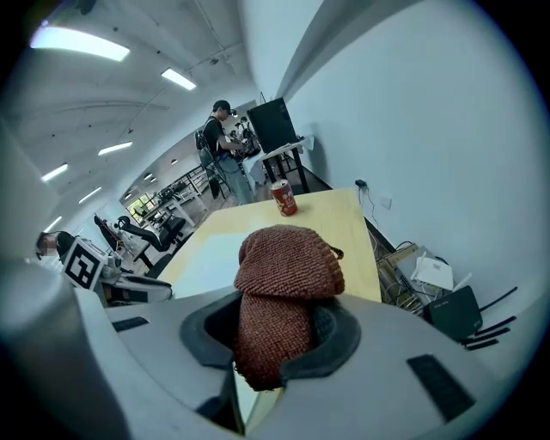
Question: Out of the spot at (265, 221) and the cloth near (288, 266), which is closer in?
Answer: cloth near (288, 266)

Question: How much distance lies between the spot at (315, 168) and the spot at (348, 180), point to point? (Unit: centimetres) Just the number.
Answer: 94.5

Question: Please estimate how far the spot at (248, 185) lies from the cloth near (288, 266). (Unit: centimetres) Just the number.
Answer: 176.6

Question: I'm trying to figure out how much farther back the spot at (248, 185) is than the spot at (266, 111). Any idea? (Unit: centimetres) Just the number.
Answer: 64.8

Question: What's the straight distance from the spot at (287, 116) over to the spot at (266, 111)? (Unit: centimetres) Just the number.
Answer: 21.6

